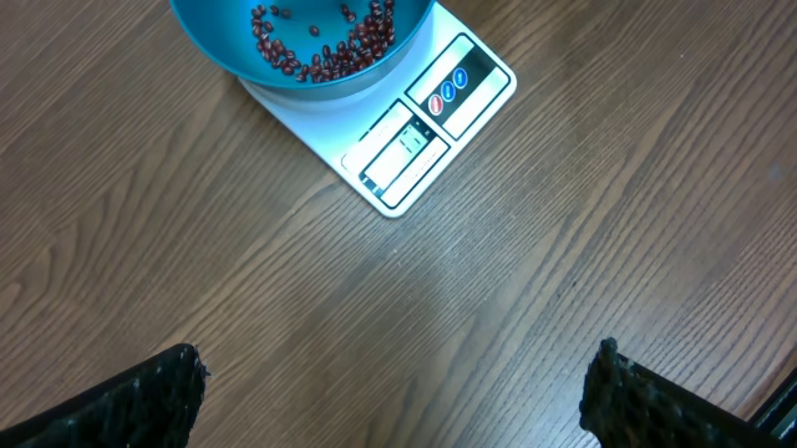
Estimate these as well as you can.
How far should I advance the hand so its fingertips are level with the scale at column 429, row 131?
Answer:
About 24.3cm
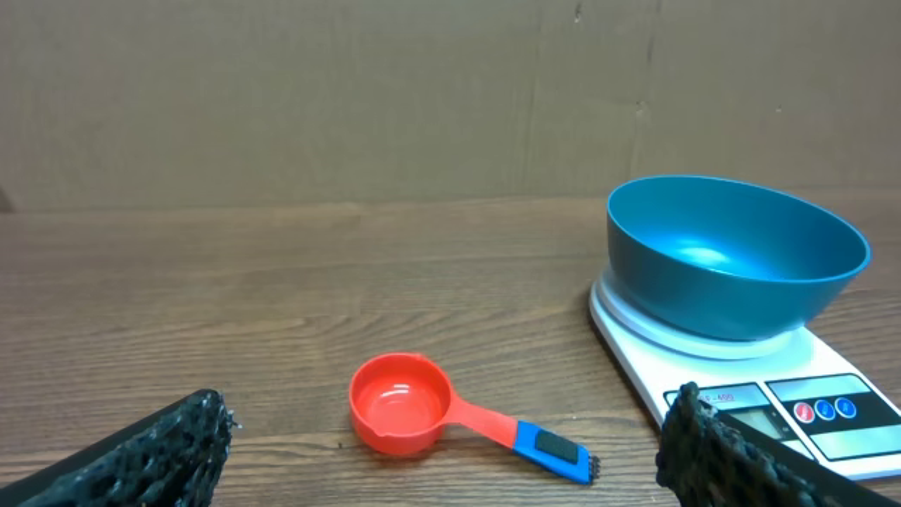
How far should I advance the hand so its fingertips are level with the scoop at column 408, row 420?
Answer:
About 14.2cm
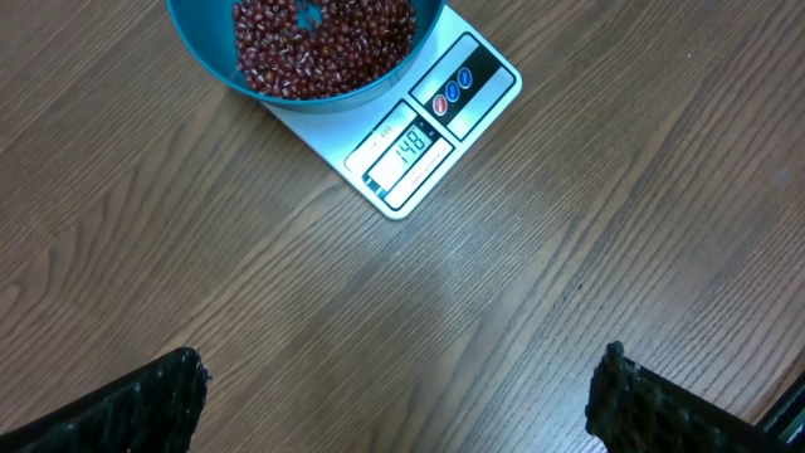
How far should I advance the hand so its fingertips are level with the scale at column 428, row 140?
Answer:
About 24.0cm
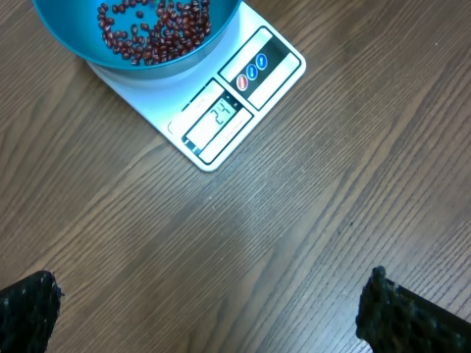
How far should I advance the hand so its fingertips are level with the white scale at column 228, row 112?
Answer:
About 23.8cm
